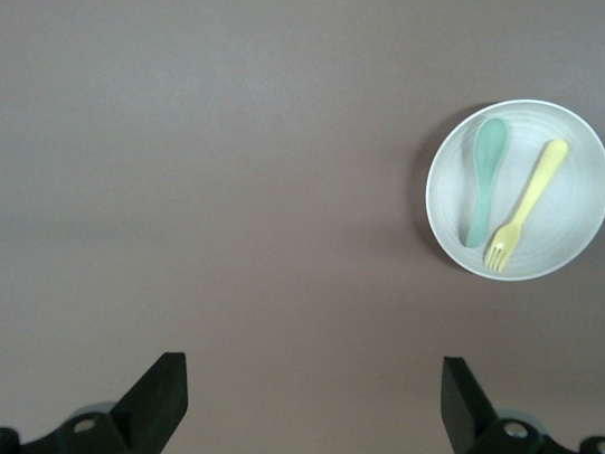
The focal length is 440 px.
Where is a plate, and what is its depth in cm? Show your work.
Location: (566, 218)
Edge pixels: (518, 100), (518, 280)
Apparent size = 280 - 100 = 180 px
Real size: about 20.0 cm
Distance = focal length * real size / apparent size = 440 * 20.0 / 180 = 48.9 cm
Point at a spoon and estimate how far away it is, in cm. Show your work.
Location: (491, 139)
Edge pixels: (469, 247), (495, 118)
Apparent size = sqrt((495 - 469)^2 + (247 - 118)^2) = 132 px
Real size: about 14.8 cm
Distance = focal length * real size / apparent size = 440 * 14.8 / 132 = 49.3 cm
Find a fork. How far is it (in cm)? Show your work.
Location: (507, 237)
Edge pixels: (489, 268), (562, 139)
Apparent size = sqrt((562 - 489)^2 + (268 - 139)^2) = 148 px
Real size: about 16.3 cm
Distance = focal length * real size / apparent size = 440 * 16.3 / 148 = 48.5 cm
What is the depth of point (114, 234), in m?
0.519
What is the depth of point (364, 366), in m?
0.548
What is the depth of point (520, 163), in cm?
48.6
